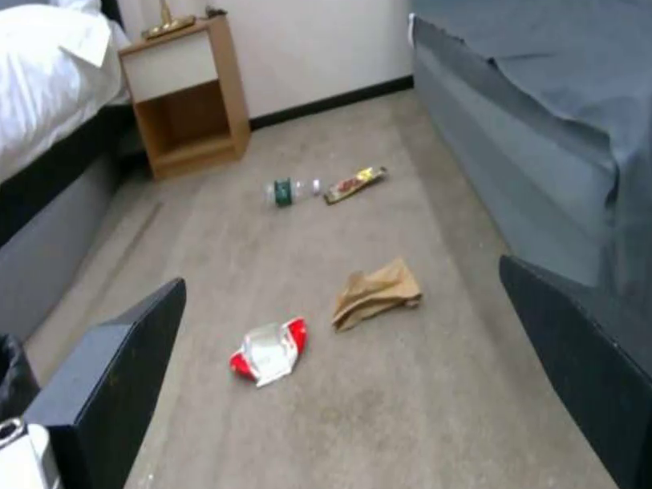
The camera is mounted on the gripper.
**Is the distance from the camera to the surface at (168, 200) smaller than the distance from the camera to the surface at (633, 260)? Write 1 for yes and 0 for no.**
0

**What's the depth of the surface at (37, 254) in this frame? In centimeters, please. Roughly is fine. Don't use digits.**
One hundred nine centimetres

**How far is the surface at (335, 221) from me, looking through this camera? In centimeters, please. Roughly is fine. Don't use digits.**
One hundred fifteen centimetres

